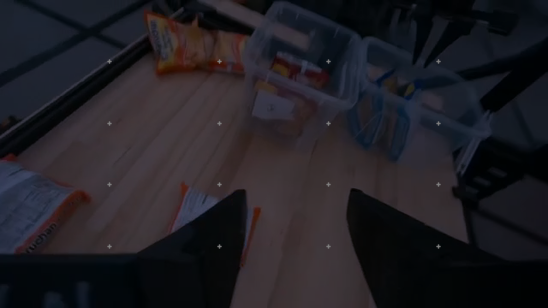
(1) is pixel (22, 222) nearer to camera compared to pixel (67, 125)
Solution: yes
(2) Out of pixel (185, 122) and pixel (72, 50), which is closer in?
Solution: pixel (185, 122)
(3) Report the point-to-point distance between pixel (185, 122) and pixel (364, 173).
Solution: approx. 35.5cm
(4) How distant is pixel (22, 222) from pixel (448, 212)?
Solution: approx. 68.2cm
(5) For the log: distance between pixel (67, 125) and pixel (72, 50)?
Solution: approx. 171.2cm
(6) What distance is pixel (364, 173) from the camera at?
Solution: approx. 55.2cm
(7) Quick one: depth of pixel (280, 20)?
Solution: approx. 56.3cm
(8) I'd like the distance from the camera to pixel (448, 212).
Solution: approx. 55.7cm
